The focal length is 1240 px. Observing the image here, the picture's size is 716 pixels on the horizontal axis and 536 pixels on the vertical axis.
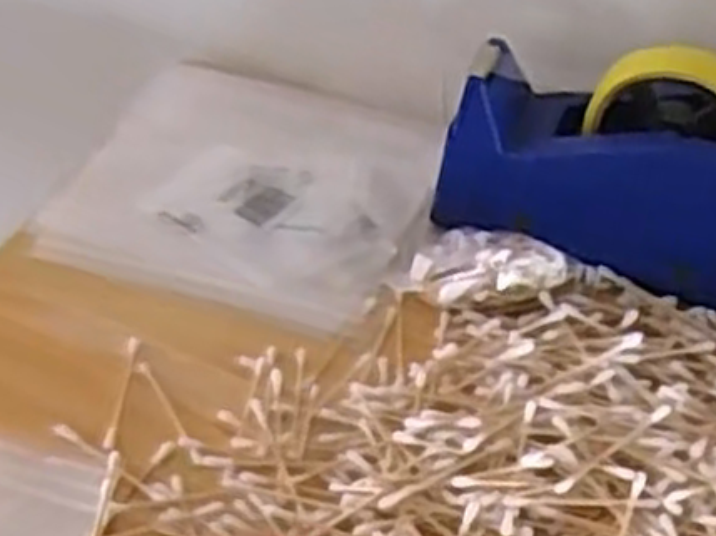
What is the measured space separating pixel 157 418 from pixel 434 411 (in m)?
0.139

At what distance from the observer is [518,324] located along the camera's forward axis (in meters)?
0.640

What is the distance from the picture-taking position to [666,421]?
593mm

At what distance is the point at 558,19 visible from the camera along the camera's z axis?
71.6cm

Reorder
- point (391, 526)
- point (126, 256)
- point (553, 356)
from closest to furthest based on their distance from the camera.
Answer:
point (391, 526) < point (553, 356) < point (126, 256)

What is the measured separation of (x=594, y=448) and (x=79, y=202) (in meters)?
0.333

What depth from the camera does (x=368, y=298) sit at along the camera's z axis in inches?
26.32

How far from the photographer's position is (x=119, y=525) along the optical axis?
564mm

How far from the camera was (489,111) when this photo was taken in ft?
2.198

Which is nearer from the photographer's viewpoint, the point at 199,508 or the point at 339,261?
the point at 199,508

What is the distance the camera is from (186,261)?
0.698 metres

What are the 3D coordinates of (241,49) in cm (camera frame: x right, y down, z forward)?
(-7.5, -14.1, 81.1)

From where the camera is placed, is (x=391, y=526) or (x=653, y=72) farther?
(x=653, y=72)

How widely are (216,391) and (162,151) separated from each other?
185mm

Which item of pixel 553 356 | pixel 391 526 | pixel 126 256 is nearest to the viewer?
pixel 391 526

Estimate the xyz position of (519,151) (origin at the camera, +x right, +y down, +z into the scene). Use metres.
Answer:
(0.087, -0.063, 0.670)

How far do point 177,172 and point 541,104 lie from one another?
21.8cm

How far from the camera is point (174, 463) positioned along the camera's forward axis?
59.7 centimetres

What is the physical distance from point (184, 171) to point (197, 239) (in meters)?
0.054

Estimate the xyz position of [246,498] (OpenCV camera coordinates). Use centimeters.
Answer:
(-5.3, 10.8, 57.7)

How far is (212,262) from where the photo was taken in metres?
0.694

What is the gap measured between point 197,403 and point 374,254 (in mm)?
135
